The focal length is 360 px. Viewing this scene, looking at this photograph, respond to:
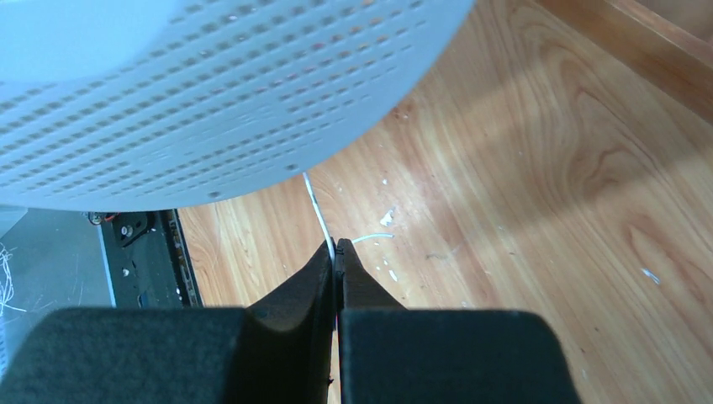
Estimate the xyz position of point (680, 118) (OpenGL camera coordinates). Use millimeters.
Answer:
(176, 44, -193)

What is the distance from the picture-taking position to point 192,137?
96mm

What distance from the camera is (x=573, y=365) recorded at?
21.0 centimetres

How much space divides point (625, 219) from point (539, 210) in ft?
0.145

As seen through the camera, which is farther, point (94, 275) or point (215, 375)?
point (94, 275)

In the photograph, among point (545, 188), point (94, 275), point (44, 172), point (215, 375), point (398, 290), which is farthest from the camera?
point (94, 275)

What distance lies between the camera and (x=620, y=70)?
0.681 ft

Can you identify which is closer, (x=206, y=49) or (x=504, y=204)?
(x=206, y=49)

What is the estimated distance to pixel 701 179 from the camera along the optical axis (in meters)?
0.187

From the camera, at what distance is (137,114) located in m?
0.087

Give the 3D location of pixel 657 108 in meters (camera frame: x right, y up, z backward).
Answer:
(0.168, 0.050, -0.198)

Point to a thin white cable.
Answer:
[318,210]

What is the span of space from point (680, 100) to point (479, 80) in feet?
0.355

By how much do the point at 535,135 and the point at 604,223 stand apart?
65mm

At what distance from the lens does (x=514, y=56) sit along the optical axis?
23.7 centimetres

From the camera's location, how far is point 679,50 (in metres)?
0.159

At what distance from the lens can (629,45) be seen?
0.188 metres
